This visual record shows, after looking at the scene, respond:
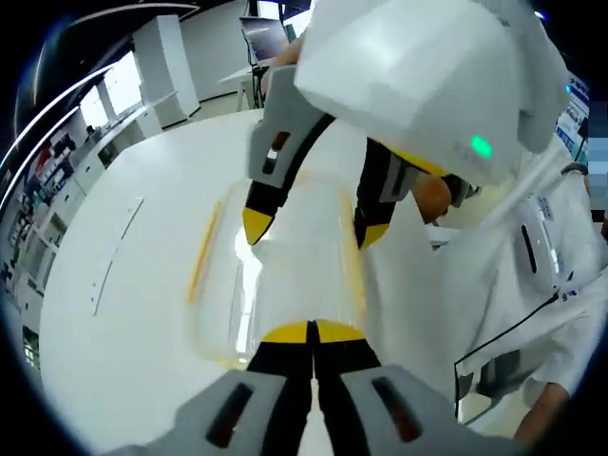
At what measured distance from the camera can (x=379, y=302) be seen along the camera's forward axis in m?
0.203

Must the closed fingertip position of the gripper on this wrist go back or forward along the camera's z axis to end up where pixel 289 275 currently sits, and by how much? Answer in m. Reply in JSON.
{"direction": "forward", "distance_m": 0.109}

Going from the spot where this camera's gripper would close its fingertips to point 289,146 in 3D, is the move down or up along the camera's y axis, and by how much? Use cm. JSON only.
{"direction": "up", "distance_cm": 9.1}

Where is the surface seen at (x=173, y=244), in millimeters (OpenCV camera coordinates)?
(-220, 28, 270)

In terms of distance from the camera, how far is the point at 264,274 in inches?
9.25

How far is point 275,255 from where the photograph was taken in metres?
0.251

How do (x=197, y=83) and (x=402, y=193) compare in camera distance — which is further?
(x=197, y=83)

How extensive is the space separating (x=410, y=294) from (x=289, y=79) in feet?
0.765

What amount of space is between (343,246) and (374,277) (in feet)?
0.187

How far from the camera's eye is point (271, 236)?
26.9cm

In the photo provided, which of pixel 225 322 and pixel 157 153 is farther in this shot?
pixel 157 153

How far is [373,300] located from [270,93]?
0.213m

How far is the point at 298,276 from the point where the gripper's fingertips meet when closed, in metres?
0.107

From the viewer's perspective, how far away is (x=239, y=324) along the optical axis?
0.197 metres

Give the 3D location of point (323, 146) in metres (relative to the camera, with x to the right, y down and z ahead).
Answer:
(0.031, -0.172, 0.404)

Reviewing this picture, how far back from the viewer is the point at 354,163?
1.179 feet

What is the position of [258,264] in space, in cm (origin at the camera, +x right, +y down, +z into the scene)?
(-6.3, 4.7, 24.4)

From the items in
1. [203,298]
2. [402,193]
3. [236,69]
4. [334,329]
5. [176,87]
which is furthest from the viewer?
[236,69]

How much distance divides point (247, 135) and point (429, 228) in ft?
1.795

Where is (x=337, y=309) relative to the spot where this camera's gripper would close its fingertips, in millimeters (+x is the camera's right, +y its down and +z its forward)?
(34, 38, 79)

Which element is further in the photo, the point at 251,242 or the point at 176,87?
the point at 176,87

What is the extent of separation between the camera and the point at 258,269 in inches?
9.43

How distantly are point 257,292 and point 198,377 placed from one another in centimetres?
13.4

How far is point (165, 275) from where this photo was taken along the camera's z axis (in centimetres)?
23.6

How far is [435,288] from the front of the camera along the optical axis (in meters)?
0.203

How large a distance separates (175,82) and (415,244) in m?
4.464

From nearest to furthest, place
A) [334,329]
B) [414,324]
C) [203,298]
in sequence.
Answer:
[334,329], [414,324], [203,298]
